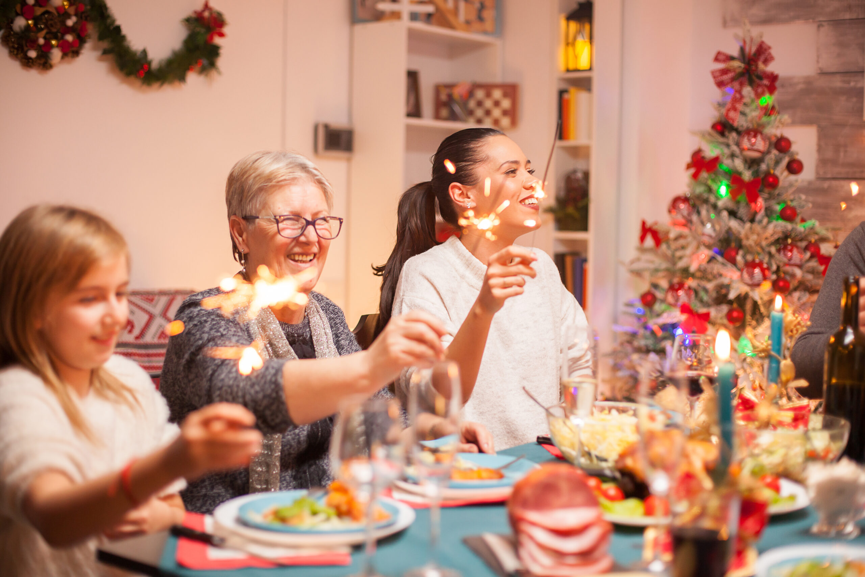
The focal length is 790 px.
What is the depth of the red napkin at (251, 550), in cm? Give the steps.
Edges: (177, 547), (349, 548)
Real size ≈ 20.8 cm
Apparent size = √((349 − 177)² + (548 − 547)²) = 172 px
Distance from the camera = focal length × real size ÷ apparent size = 790 × 20.8 ÷ 172 = 95.5 cm
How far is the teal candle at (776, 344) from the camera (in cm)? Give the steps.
Edges: (778, 294), (774, 383)
Real size ≈ 17.1 cm
Apparent size = √((778 − 774)² + (383 − 294)²) = 89 px
Distance from the camera = focal length × real size ÷ apparent size = 790 × 17.1 ÷ 89 = 151.8 cm
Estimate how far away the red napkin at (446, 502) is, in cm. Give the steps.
Edges: (382, 494), (504, 501)
Real size ≈ 18.3 cm
Apparent size = √((504 − 382)² + (501 − 494)²) = 122 px
Distance from the camera = focal length × real size ÷ apparent size = 790 × 18.3 ÷ 122 = 118.5 cm
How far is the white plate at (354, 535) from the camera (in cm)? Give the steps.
Edges: (212, 517), (415, 517)
Real size ≈ 25.3 cm
Apparent size = 415 − 212 = 203 px
Distance from the camera = focal length × real size ÷ apparent size = 790 × 25.3 ÷ 203 = 98.5 cm
